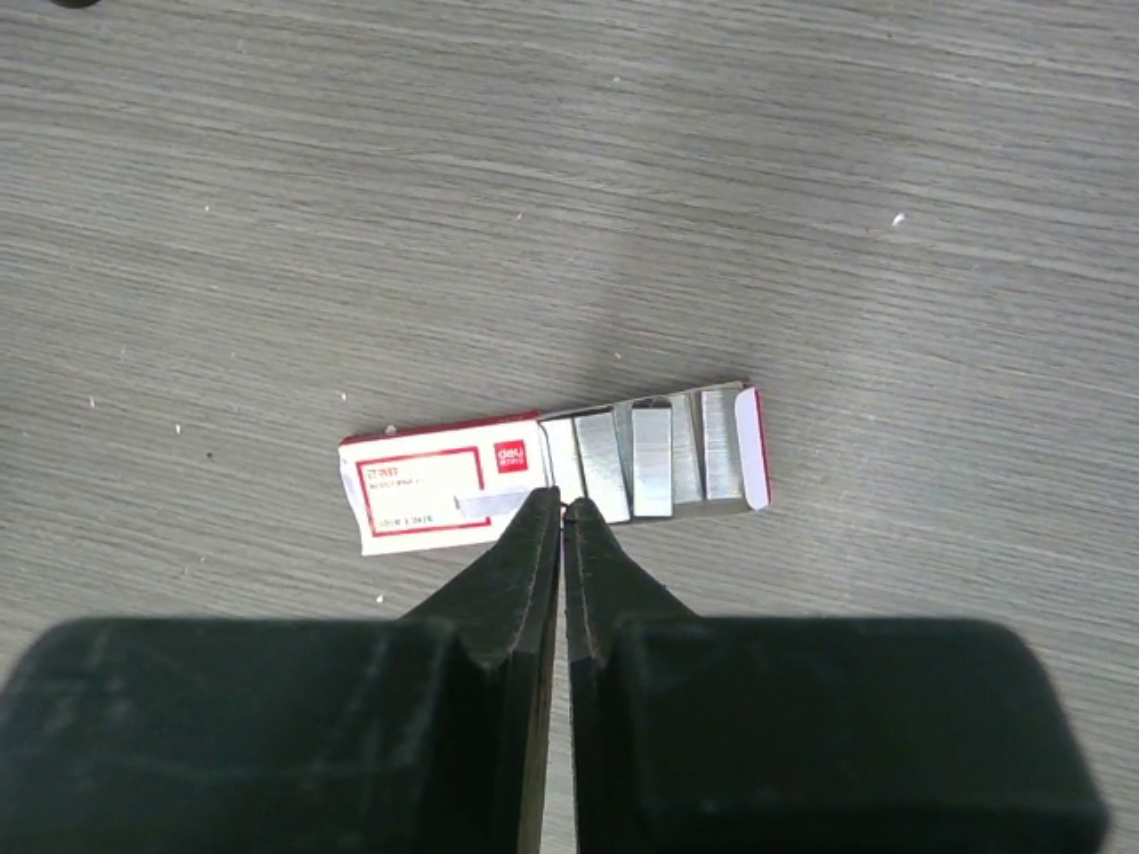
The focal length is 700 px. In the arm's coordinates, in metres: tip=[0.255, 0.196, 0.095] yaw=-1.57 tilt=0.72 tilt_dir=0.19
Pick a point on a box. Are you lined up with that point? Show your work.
Box: at (678, 454)
Spot straight below the gripper: (601, 446)
Offset right in the picture ≈ 0.024 m
Offset up in the picture ≈ -0.002 m
Picture right, in the arm's axes = (cos(yaw), sin(yaw)) = (cos(-1.57), sin(-1.57)) = (0.001, -1.000)
Picture up, in the arm's axes = (-sin(yaw), cos(yaw)) = (1.000, 0.001)
Move = offset right × picture right + offset up × picture up = 0.024 × (0.001, -1.000) + (-0.002) × (1.000, 0.001) = (-0.002, -0.024) m
New position = tip + move = (0.255, 0.196) + (-0.002, -0.024) = (0.253, 0.172) m
Distance to move = √((-0.002)² + (-0.024)²) = 0.024 m
Lined up (within 0.02 m)? 0.024 ≥ 0.02, so no
